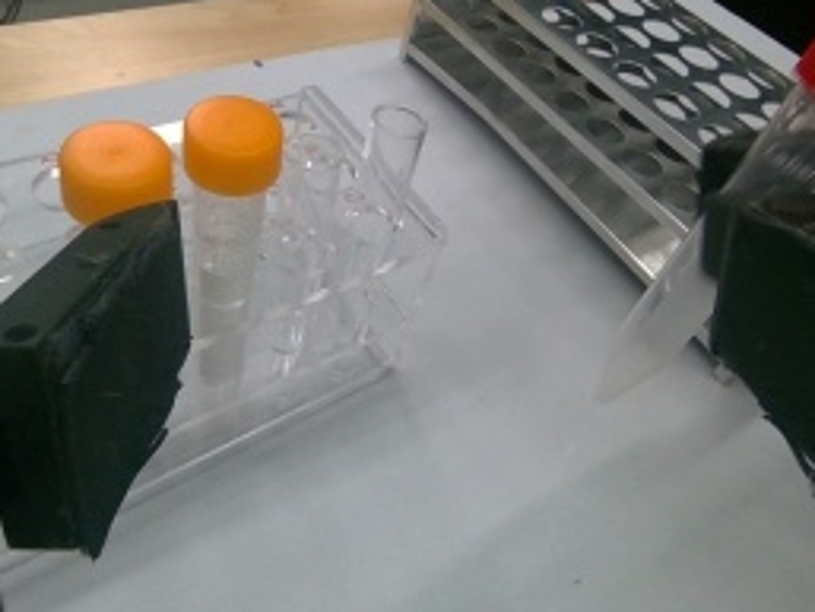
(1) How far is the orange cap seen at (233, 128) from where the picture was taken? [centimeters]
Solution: 14.1 centimetres
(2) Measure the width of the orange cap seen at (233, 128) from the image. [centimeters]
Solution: 1.9 centimetres
